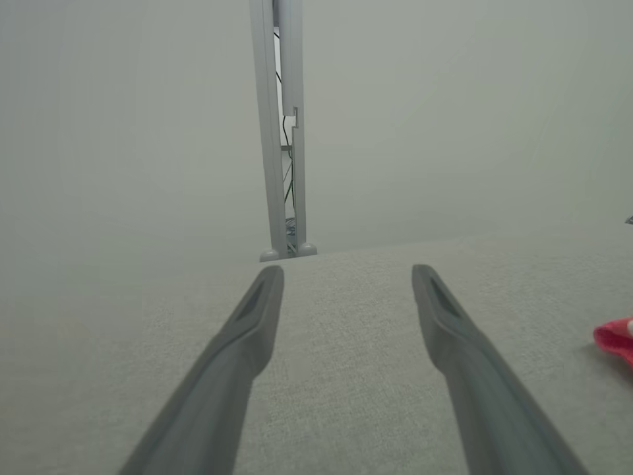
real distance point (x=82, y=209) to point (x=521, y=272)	627 millimeters.
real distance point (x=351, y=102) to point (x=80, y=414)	539 millimeters.
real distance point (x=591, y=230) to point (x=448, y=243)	245 millimeters.
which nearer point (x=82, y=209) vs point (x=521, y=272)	Point (x=521, y=272).
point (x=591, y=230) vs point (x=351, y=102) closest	Point (x=591, y=230).
